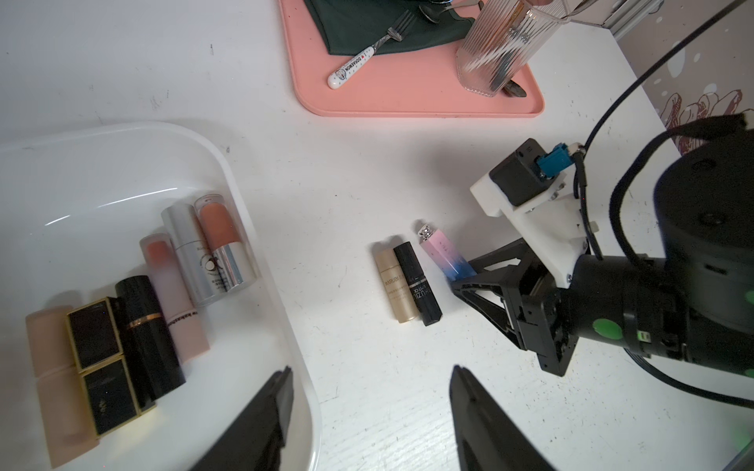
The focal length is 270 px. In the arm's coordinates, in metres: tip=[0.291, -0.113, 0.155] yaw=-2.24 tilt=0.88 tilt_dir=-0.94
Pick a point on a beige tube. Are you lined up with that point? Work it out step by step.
Beige tube: pixel (394, 280)
Where the gripper would land if lowered straight down: (320, 357)
Offset right in the picture ≈ 0.062 m
Offset up in the picture ≈ 0.060 m
Picture right, in the arm's axes = (cos(yaw), sin(yaw)) = (cos(-2.24), sin(-2.24)) = (-0.620, -0.784)
Picture up, in the arm's axes = (-sin(yaw), cos(yaw)) = (0.784, -0.620)
Move = offset right × picture right + offset up × picture up = 0.062 × (-0.620, -0.784) + 0.060 × (0.784, -0.620) = (0.009, -0.086) m
New position = tip + move = (0.291, -0.113) + (0.009, -0.086) = (0.300, -0.199) m
Distance to move = √(0.009² + (-0.086)²) = 0.086 m
Lined up (within 0.02 m)? 0.086 ≥ 0.02, so no
